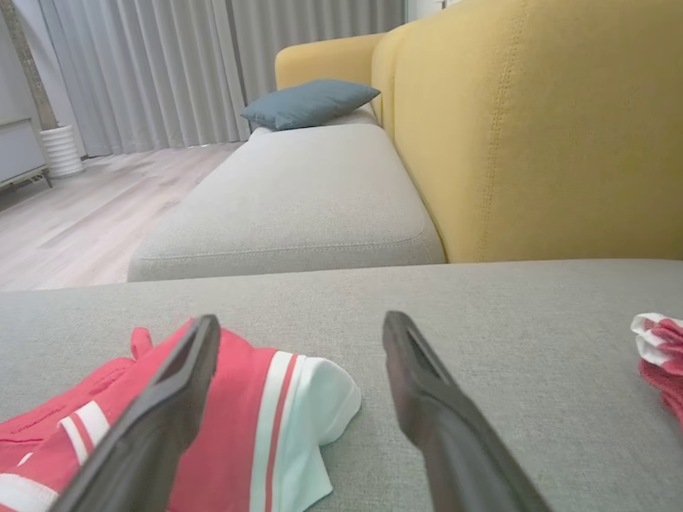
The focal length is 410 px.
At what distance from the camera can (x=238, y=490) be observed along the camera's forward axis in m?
0.199

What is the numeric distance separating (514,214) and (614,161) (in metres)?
0.126

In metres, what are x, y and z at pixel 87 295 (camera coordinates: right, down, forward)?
(-0.328, 0.049, 0.489)

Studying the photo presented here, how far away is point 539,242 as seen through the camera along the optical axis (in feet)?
1.939

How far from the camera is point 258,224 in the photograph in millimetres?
719

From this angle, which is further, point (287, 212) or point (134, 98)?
point (134, 98)

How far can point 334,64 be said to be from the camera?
107.43 inches

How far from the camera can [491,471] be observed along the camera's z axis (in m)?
0.064

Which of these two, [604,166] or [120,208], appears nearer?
[604,166]

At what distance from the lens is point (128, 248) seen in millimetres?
1633

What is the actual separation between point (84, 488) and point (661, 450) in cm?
31.1

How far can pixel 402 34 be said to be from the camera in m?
1.581

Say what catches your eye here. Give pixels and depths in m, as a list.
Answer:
- teal cushion [308, 101]: 1.720 m
- yellow backrest [560, 113]: 0.523 m
- white ribbed pot [61, 150]: 3.028 m
- grey curtains [163, 47]: 3.492 m

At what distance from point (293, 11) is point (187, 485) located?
3.870 m

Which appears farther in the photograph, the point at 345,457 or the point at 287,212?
the point at 287,212

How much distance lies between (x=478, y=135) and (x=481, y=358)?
35.5 centimetres

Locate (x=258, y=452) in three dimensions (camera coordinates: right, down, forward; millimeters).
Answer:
(-43, 104, 203)

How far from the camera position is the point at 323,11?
3.435 meters
